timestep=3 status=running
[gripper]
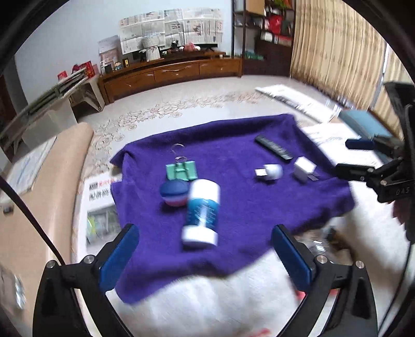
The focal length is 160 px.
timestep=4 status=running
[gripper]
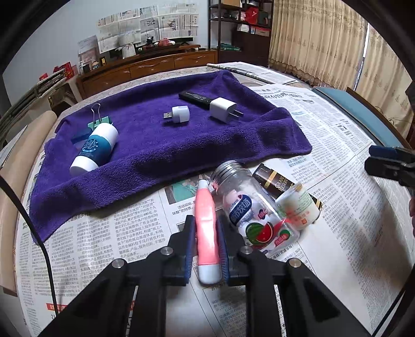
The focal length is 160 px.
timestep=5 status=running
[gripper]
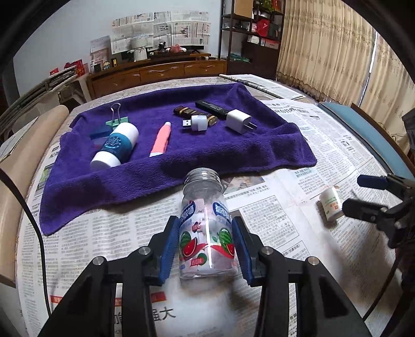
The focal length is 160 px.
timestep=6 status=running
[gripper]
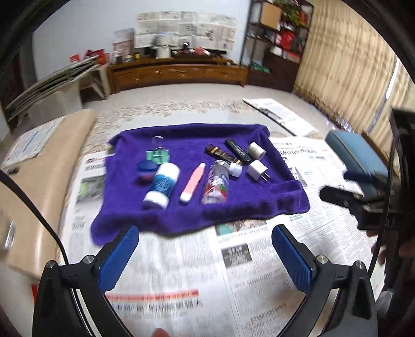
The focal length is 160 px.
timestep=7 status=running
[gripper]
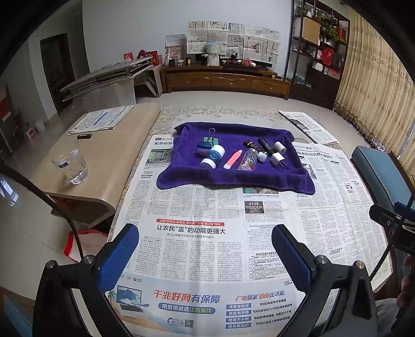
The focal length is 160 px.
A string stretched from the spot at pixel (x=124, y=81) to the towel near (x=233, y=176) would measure 1.341 metres.
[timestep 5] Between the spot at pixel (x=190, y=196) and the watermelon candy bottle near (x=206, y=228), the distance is 0.030 metres.
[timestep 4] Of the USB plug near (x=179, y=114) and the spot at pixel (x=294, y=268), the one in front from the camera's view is the spot at pixel (x=294, y=268).
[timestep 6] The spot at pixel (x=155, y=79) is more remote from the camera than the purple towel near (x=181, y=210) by 1.410 metres.
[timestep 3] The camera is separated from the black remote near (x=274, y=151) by 0.259 metres.
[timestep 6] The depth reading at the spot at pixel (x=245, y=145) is 0.361 metres.
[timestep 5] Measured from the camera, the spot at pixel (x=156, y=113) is 0.270 metres away.
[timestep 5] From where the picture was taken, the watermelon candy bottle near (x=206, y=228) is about 0.092 metres away.
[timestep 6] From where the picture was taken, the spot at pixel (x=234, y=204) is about 0.223 metres away.
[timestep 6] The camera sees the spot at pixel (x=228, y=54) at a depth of 1.807 metres.
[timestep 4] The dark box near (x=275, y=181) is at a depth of 0.142 metres.
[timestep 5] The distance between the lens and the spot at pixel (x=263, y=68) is 2.037 metres.
